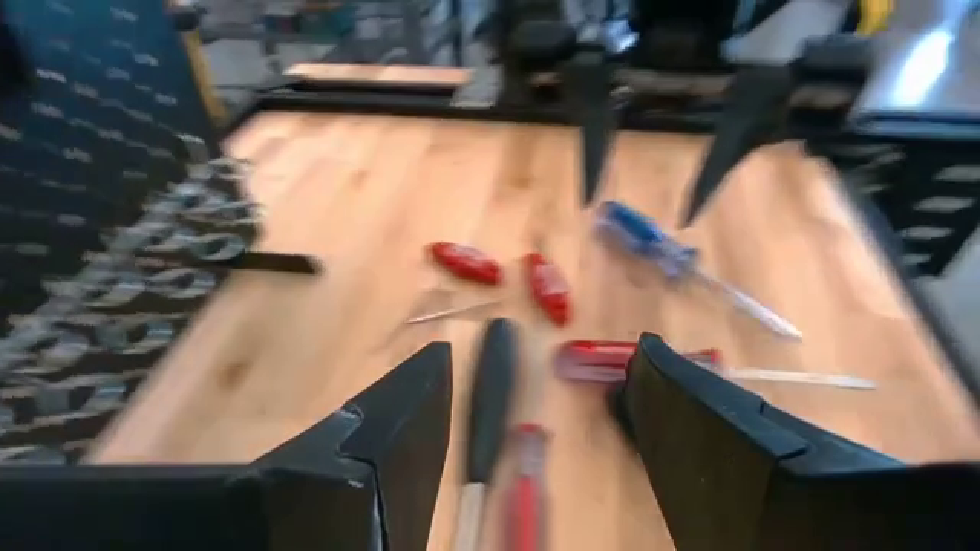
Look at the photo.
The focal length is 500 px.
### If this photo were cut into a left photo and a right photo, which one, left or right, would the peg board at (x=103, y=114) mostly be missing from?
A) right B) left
A

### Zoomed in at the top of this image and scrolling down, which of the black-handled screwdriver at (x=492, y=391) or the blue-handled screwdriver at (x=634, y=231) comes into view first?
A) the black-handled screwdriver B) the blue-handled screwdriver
B

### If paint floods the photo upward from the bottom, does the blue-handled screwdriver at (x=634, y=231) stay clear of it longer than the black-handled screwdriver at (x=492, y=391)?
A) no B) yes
B

